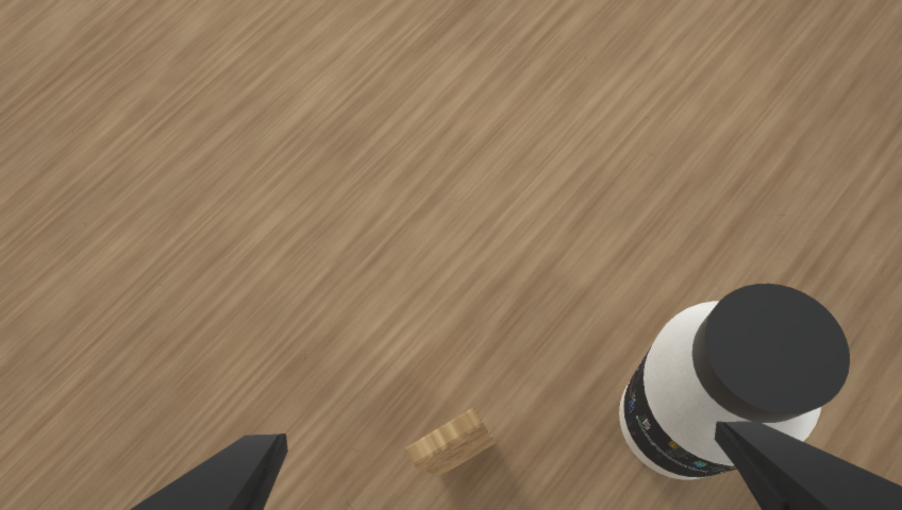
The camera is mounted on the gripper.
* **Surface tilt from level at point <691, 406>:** 66°
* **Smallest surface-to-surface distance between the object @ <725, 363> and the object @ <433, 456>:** 5 cm
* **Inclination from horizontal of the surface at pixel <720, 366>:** 1°
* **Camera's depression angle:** 65°
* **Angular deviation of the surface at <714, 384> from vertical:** 0°
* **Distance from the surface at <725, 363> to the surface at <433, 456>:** 10 cm
